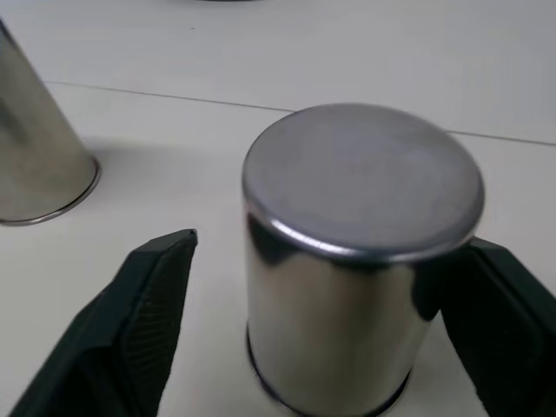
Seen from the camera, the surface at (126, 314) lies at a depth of 60 millimetres.
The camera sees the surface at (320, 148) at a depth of 85 millimetres.
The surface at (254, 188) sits 76 millimetres from the camera.
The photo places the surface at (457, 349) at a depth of 79 millimetres.
